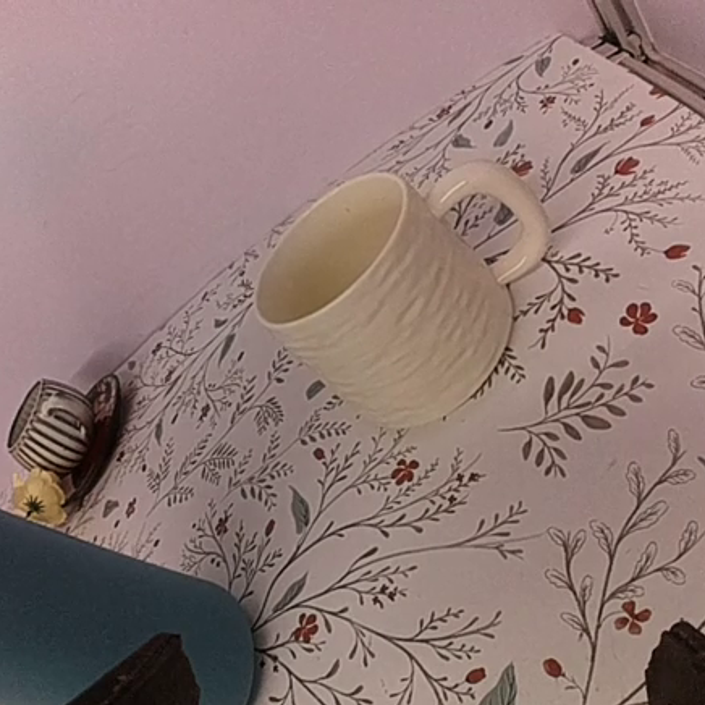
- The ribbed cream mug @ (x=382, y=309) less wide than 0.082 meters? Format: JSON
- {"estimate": false}
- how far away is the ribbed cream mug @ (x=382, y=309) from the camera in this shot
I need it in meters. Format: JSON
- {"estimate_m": 0.212}
